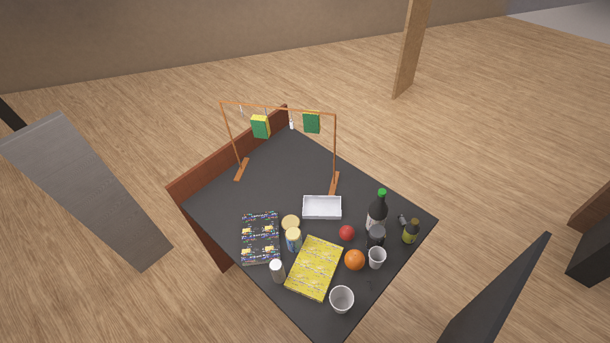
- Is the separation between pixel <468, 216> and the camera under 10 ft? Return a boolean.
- True
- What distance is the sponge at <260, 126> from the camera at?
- About 4.5 ft.
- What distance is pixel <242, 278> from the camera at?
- About 7.3 ft.
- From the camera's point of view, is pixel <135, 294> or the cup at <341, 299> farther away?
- Pixel <135, 294>.
